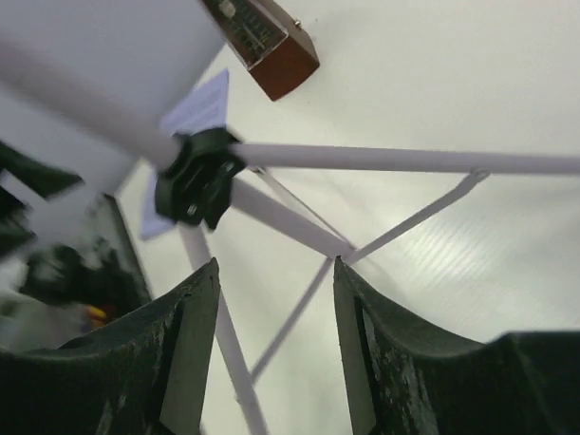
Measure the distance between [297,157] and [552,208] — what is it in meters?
0.235

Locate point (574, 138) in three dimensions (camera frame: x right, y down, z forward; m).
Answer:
(0.241, -0.067, 0.312)

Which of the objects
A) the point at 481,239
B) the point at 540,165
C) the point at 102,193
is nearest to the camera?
the point at 540,165

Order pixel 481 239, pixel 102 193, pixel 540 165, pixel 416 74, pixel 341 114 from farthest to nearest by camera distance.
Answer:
pixel 102 193, pixel 341 114, pixel 416 74, pixel 481 239, pixel 540 165

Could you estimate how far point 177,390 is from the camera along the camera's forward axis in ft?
0.283

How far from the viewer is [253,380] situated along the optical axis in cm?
38.6

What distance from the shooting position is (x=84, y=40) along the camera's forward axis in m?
0.689

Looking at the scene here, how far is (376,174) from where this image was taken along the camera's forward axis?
416 millimetres

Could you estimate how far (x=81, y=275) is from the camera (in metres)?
0.609

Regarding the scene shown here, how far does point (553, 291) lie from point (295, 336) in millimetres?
237

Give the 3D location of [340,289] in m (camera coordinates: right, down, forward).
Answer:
(0.017, 0.024, 0.122)

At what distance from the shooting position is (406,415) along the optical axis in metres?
0.058

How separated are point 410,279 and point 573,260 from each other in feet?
0.414

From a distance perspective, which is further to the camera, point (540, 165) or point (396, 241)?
point (396, 241)

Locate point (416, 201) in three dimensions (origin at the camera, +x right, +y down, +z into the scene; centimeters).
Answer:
(12.7, -1.6, 37.4)

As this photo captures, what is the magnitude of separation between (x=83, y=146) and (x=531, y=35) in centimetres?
79.9

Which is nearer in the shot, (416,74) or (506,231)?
(506,231)

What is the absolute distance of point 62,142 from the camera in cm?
76.3

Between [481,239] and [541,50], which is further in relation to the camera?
[541,50]

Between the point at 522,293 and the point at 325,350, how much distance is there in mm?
183

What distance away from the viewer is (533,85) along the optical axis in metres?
0.351

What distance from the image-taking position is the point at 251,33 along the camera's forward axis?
50.6cm

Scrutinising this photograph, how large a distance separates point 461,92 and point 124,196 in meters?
0.625
